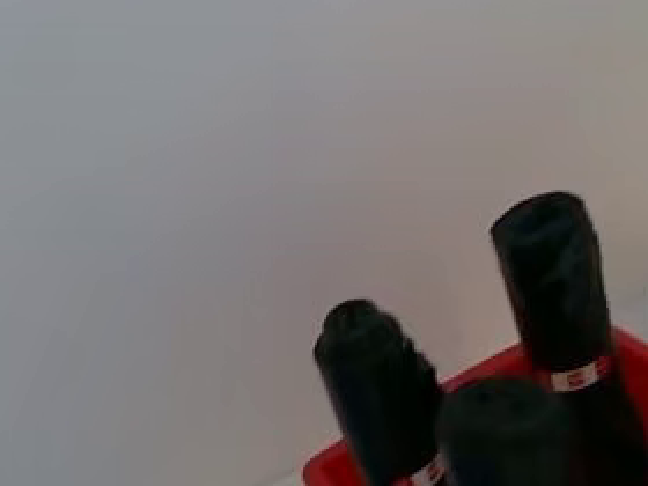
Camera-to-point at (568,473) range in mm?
269
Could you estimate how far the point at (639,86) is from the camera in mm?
567
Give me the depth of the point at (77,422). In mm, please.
501
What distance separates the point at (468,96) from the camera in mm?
527
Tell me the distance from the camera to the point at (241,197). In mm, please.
498
